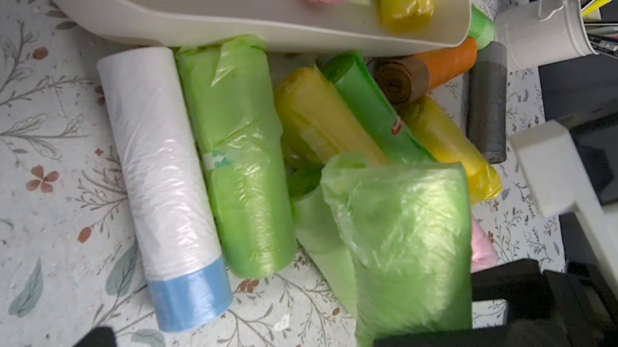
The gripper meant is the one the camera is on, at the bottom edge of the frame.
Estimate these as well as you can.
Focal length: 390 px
> how far is the fat yellow roll @ column 405, row 0 away from the gripper tips
Answer in a sentence.
I estimate 34.3 cm.
